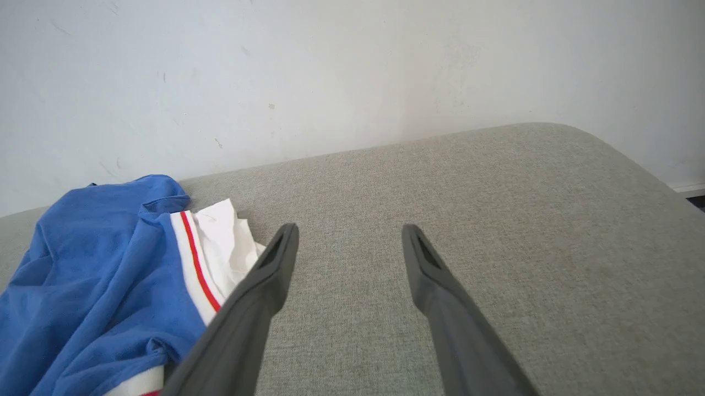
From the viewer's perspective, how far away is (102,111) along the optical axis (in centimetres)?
46.2

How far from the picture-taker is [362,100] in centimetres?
44.4

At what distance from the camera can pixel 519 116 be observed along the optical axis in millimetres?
457

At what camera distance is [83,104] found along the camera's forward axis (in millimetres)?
455

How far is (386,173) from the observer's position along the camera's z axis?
0.31 meters

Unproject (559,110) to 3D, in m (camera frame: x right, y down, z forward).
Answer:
(0.354, -0.144, 0.448)

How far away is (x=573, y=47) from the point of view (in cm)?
38.4

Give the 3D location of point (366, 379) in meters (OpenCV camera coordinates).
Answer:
(0.010, 0.104, 0.152)

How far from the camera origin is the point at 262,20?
372mm

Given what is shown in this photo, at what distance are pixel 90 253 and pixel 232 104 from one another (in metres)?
0.29

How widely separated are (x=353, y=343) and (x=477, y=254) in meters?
0.11

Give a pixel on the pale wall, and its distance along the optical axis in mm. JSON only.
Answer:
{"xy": [331, 66], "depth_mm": 411}

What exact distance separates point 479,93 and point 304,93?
0.922ft

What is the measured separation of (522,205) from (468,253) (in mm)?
78

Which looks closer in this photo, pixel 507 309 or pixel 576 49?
pixel 507 309

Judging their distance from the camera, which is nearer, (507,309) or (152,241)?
(507,309)

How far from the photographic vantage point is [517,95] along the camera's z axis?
0.43 meters

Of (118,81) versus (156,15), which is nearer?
(156,15)
